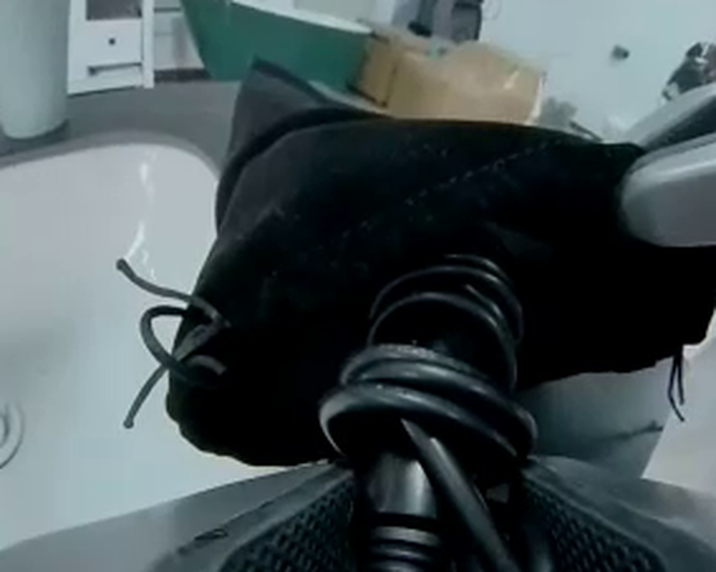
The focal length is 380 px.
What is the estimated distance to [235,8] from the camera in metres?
1.811

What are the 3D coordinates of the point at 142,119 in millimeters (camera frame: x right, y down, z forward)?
(-182, -134, 290)

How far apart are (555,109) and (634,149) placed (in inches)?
183.32

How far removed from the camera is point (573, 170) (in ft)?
0.316

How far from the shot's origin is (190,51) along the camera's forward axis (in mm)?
2323

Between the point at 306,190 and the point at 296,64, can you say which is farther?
the point at 296,64

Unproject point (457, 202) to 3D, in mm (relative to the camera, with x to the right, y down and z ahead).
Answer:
(28, -24, 103)

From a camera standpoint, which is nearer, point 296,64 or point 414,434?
point 414,434

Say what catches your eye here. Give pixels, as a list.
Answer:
- coiled cord [429, 386]

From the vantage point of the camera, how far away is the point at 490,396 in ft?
0.306

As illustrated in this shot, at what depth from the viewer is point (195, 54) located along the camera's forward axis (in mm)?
2351

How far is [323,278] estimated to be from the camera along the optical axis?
0.357 ft

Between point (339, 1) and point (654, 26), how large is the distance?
320.9cm

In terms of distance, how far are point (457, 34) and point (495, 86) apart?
1003mm

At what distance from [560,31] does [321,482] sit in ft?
16.613

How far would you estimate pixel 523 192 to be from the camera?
0.325 ft

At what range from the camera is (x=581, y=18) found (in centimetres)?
324.6

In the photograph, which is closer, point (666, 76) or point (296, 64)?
point (296, 64)
